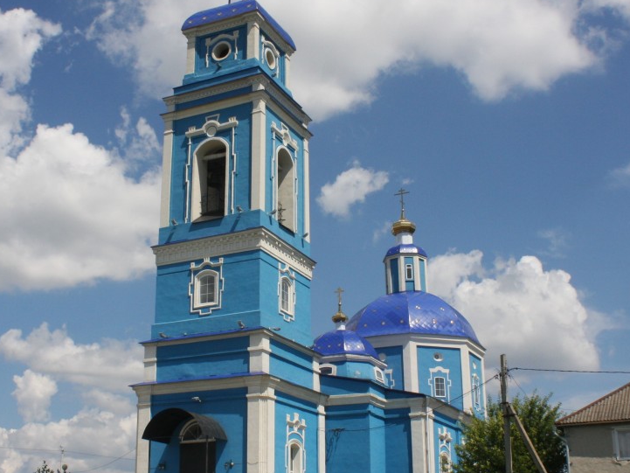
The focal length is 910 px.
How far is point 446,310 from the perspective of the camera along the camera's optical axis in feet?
130

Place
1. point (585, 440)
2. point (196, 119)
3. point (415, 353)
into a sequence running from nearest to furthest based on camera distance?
point (585, 440) → point (196, 119) → point (415, 353)

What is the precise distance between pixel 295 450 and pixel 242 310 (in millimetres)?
4547

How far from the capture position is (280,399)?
26.2 metres

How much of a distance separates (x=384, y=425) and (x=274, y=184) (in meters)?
8.96

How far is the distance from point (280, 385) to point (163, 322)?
13.7ft

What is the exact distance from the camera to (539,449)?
3007 centimetres

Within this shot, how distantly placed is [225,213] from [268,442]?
7126 millimetres

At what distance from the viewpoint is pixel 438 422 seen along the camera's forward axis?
108 feet

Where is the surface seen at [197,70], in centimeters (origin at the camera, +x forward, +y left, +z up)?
(3022, 393, 552)

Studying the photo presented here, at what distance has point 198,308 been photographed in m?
27.1

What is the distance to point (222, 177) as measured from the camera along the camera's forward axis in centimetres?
2936

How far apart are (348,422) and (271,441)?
4.64 meters

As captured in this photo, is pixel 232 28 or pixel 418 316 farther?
pixel 418 316

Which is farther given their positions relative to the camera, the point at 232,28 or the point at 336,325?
the point at 336,325

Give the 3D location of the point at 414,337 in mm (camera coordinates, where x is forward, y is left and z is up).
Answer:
(37700, -4103, -4188)

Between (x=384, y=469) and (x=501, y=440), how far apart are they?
390 centimetres

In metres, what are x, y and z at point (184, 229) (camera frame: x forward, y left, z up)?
(28.03, 4.04, 0.22)

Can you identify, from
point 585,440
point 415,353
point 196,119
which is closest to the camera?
point 585,440

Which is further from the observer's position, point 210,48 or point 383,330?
point 383,330

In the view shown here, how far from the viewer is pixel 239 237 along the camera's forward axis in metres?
27.1

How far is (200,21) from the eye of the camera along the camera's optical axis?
3044 centimetres

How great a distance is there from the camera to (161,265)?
27966mm
